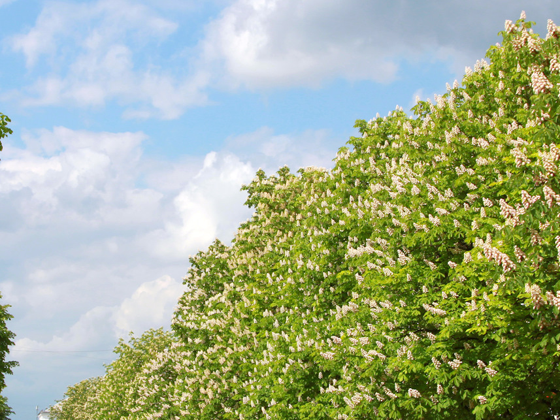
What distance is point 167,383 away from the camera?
53656 mm

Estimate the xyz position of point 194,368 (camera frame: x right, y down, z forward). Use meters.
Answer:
(-3.60, 6.65, 48.49)

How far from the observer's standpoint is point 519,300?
65.2 feet

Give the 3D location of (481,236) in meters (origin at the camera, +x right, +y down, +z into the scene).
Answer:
(4.03, 0.53, 23.58)

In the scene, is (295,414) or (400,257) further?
(295,414)

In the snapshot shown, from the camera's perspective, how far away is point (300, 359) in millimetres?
34969

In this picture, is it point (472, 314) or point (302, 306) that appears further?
point (302, 306)

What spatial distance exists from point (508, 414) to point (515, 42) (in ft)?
25.7

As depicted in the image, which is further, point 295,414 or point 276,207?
point 276,207

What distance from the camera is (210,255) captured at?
5269cm

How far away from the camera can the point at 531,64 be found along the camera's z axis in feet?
61.2

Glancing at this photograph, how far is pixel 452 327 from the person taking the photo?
2371cm

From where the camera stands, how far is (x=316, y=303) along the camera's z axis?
3403cm

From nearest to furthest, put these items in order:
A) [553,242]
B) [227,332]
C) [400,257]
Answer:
[553,242] → [400,257] → [227,332]

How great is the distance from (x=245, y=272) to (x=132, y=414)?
18670 mm

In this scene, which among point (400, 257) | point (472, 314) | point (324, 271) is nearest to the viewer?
point (472, 314)

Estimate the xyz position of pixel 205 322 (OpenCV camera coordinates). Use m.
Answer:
(-3.11, 4.67, 48.08)

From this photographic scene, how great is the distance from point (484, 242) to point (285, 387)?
1639 centimetres

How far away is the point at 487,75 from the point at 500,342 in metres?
7.33

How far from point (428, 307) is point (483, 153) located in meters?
3.54

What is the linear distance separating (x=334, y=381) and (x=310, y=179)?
14.3 meters

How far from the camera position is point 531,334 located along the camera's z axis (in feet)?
61.7

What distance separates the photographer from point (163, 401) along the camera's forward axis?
52.2 meters
